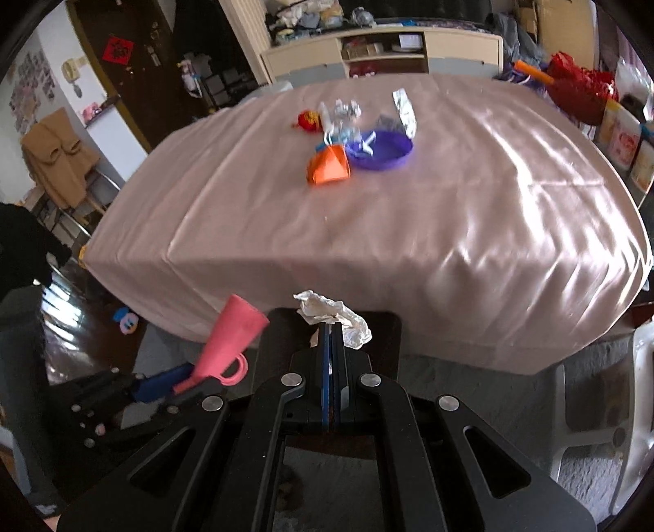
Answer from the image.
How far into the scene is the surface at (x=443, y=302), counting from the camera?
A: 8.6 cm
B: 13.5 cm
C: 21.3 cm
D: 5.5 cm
C
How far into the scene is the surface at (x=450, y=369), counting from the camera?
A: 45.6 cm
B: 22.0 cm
A
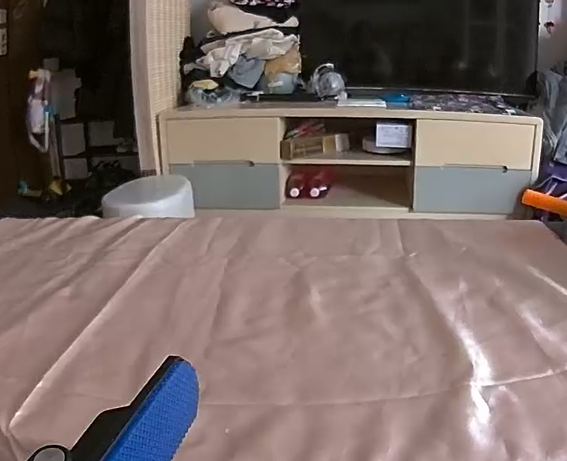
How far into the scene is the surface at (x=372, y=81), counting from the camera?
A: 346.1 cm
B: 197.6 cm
B
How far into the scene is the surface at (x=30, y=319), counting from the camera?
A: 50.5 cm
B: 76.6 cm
A
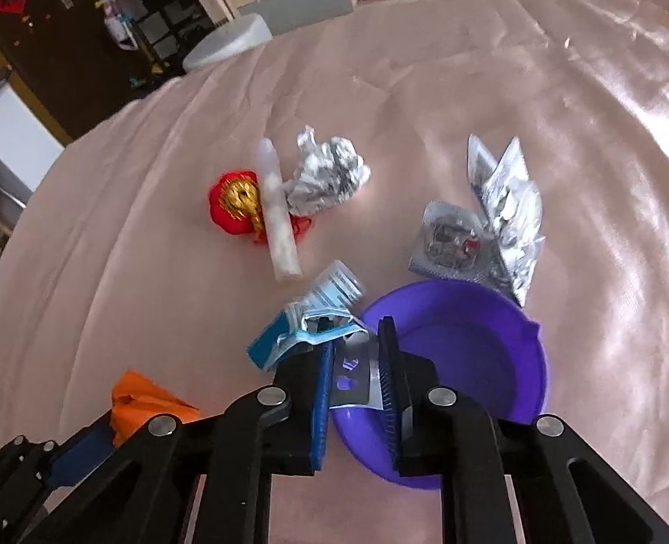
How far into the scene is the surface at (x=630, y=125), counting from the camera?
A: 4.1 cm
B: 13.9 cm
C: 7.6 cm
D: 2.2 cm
B
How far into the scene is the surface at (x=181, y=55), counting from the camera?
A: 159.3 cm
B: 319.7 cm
A
